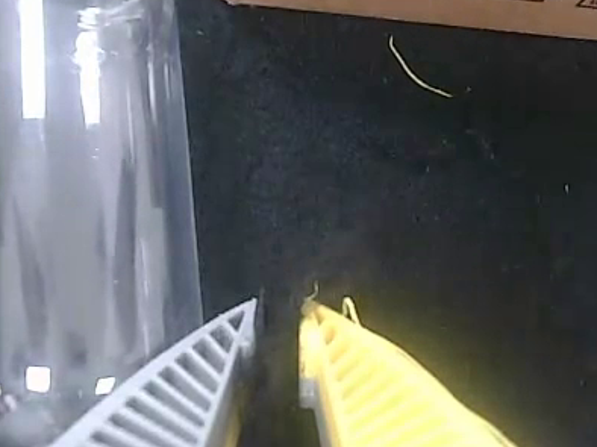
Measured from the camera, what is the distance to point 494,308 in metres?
0.16

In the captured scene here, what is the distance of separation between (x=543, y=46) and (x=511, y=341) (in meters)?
0.08

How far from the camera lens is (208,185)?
0.504 feet

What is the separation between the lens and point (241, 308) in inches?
5.81

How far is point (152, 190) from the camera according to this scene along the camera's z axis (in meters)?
0.15

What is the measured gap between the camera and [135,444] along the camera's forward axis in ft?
0.35

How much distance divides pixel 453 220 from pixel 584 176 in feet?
0.12

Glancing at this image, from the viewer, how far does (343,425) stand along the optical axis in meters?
0.11

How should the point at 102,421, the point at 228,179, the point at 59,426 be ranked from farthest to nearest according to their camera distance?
the point at 228,179, the point at 59,426, the point at 102,421

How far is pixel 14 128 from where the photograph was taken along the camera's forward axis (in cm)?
14.3

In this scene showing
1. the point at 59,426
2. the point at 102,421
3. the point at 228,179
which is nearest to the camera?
the point at 102,421

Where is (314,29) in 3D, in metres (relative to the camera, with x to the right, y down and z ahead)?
(0.004, -0.047, 0.168)

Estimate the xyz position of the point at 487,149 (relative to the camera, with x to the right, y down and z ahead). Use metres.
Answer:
(0.046, -0.018, 0.166)

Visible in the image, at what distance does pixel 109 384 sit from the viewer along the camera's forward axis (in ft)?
0.44

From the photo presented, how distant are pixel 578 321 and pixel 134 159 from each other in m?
0.11

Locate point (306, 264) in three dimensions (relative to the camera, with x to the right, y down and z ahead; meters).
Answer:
(0.002, 0.009, 0.152)

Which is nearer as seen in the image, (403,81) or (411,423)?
(411,423)

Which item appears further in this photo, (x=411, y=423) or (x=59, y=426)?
(x=59, y=426)

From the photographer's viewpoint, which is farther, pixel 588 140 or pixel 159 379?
pixel 588 140

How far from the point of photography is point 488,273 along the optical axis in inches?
6.22

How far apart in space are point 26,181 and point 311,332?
0.07 m

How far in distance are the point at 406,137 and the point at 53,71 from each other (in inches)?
3.12

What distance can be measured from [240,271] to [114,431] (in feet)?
0.16
